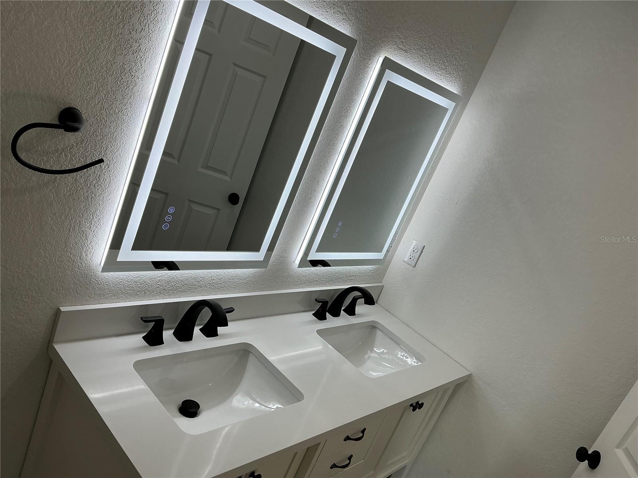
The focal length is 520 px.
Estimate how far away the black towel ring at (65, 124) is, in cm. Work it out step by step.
Edge pixels: (11, 152), (84, 120)
Physical size ~ 17.2 cm
Size in pixels = sqrt((84 - 11)**2 + (152 - 120)**2) = 80 px
Distance from the camera = focal length * physical size / size in pixels = 520 * 17.2 / 80 = 111.8 cm
